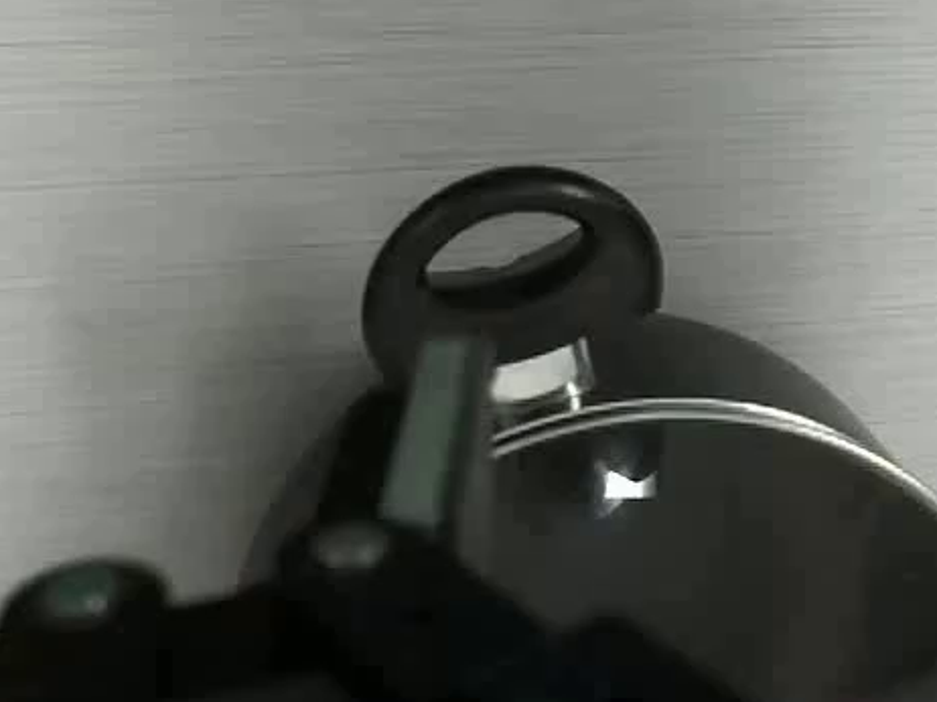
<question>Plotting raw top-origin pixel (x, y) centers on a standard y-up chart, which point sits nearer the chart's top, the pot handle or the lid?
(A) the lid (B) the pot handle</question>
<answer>(A)</answer>
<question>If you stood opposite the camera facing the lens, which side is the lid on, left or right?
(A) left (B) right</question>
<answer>(A)</answer>
